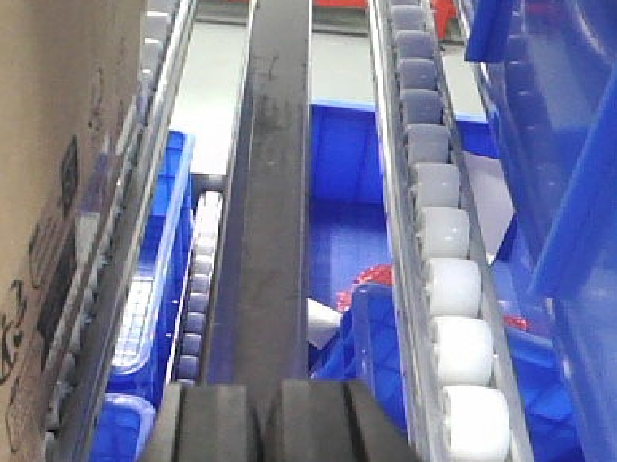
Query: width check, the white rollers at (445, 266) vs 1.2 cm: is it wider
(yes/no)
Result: yes
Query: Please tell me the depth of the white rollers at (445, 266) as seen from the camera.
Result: 0.373 m
